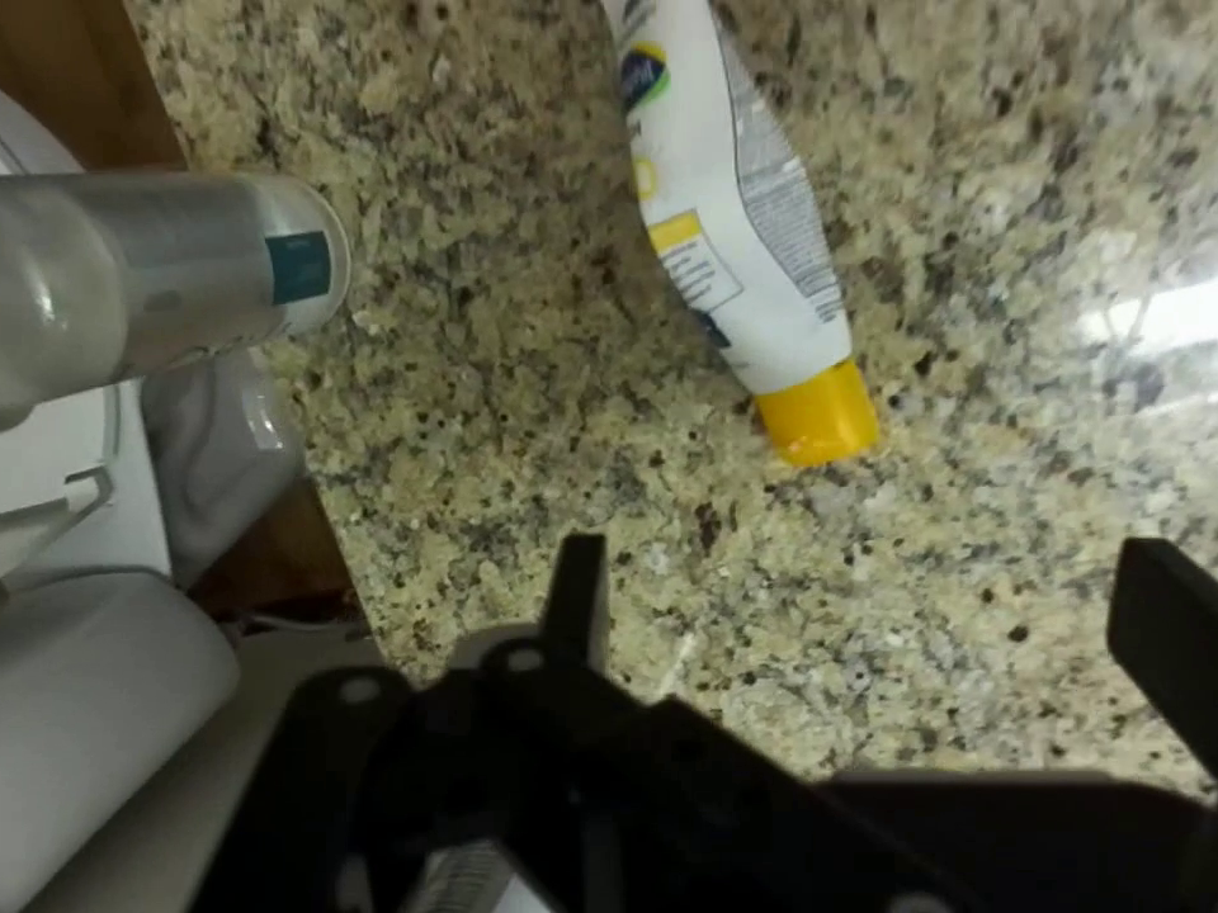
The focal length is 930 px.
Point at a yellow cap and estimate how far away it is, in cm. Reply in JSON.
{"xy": [818, 414], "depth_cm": 27.9}
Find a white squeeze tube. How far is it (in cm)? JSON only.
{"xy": [722, 185], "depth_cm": 26.7}
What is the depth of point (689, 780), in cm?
8.7
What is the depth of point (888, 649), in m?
0.340
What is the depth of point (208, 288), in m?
0.258
